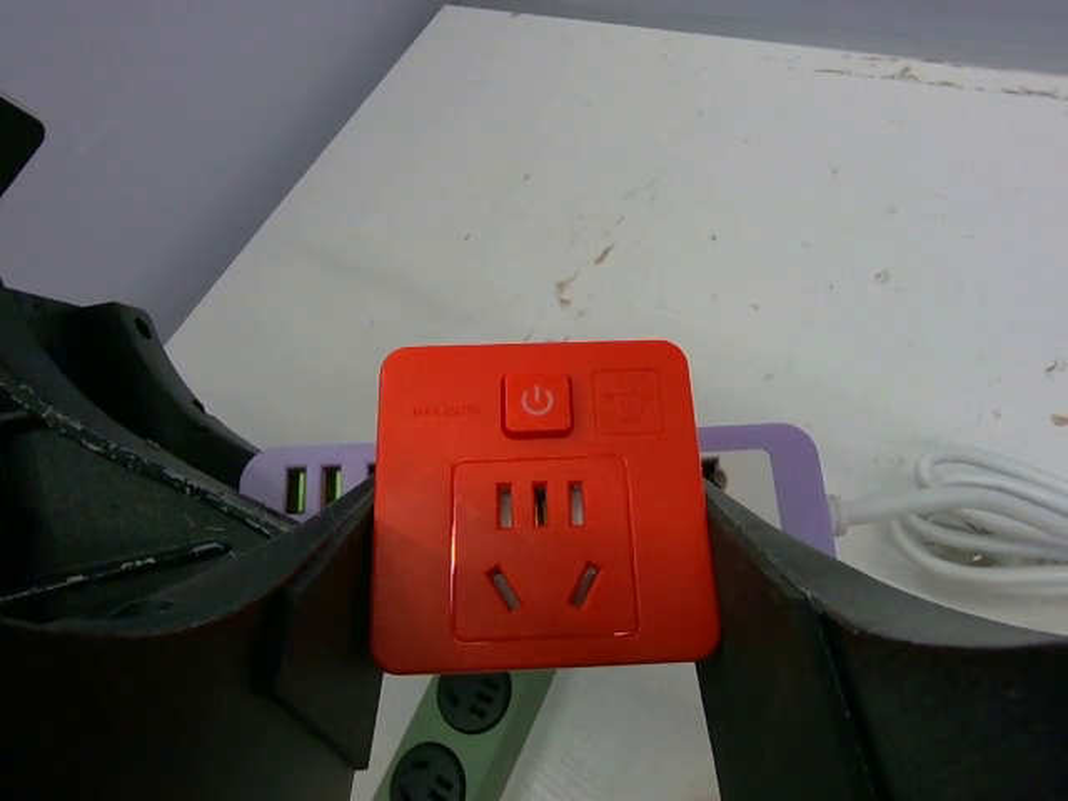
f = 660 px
Question: Assuming they are the same real size, which would fill more of this camera's frame, the red cube adapter or the purple socket strip?
Answer: the red cube adapter

Question: If this photo were flipped vertically, top to bottom, would the purple socket strip be on the right or left side of the red cube adapter?
Answer: right

Question: Would it be accurate to say the purple socket strip is farther from the camera than the red cube adapter?
Answer: yes

Question: After a left-right mirror of this image, would the purple socket strip sit in the left or right half?
Answer: left

